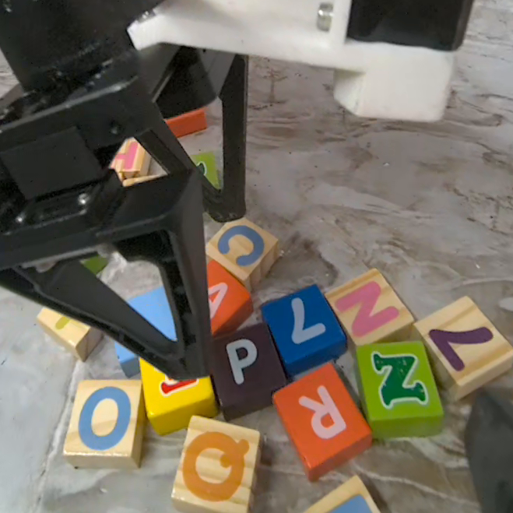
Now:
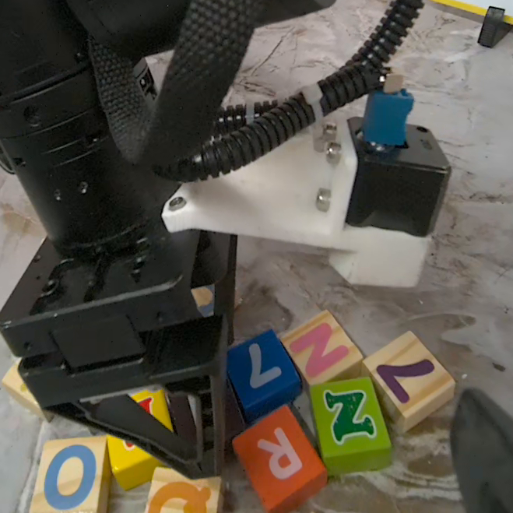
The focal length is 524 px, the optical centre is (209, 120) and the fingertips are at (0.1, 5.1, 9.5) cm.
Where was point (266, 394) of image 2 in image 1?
[309, 350]
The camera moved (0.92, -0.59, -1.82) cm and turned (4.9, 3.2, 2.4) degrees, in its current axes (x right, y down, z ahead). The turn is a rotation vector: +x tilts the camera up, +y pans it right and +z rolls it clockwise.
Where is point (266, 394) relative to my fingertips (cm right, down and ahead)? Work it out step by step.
Same point in image 1: (309, 350)
Lens distortion: small
Corrected for the turn = (309, 350) rotated by (-4.9, -3.2, -2.4) degrees = (293, 399)
Shift in x = 293 − 266 = 27 px
Pixels from centre = 293 − 209 = 84 px
Depth = (focal length × move right − pixels from centre × move ahead) / shift = (524 × 0.92 − 84 × (-1.82)) / 27 = (482.08 − (-152.88)) / 27 = 634.96 / 27 = 23.5 cm
Right of the camera ≈ 2.6 cm
Down from the camera ≈ 11.4 cm
From the fingertips = (right, down, depth) − fingertips = (2.6, 11.4, 23.5) − (0.1, 5.1, 9.5) = (2.5, 6.3, 14.0) cm
If I closed now, would that point be between the fingertips? no
